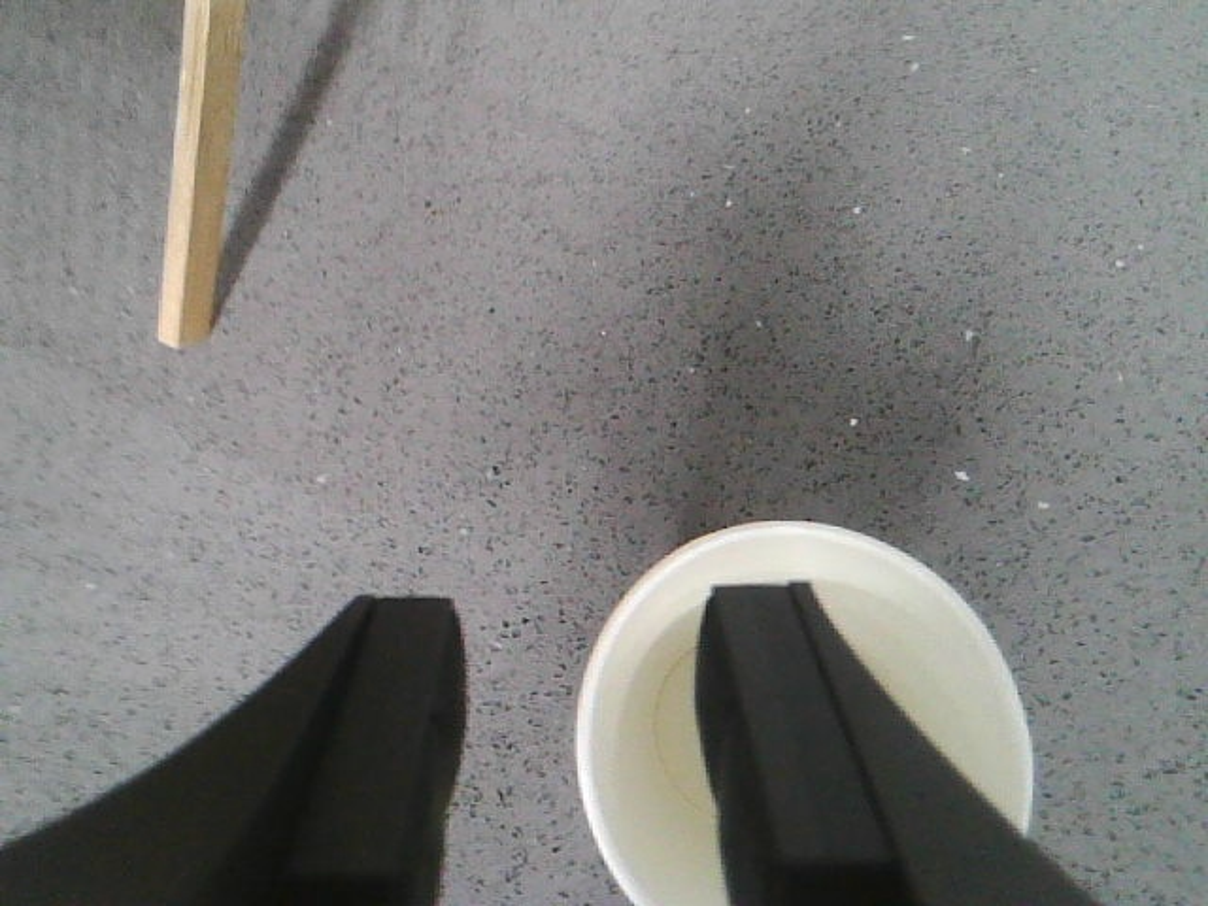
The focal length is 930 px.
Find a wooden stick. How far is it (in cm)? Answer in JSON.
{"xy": [201, 170], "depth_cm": 34.5}
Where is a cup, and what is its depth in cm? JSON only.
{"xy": [935, 661], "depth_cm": 19.7}
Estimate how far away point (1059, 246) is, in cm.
35.2
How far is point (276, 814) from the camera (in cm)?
6.9
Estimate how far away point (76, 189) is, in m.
0.394
